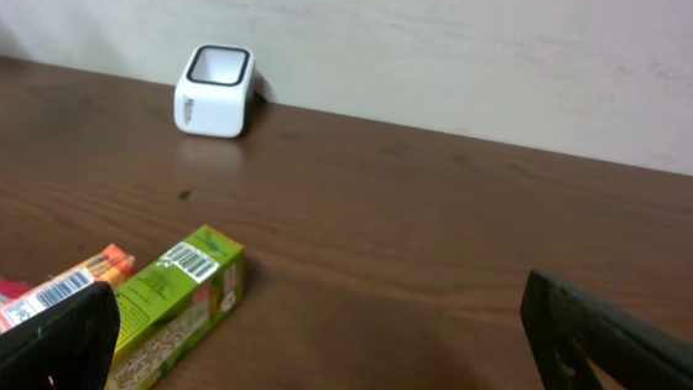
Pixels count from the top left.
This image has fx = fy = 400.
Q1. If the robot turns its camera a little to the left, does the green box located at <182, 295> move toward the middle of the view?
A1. Yes

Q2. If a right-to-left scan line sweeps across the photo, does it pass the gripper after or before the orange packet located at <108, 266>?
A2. Before

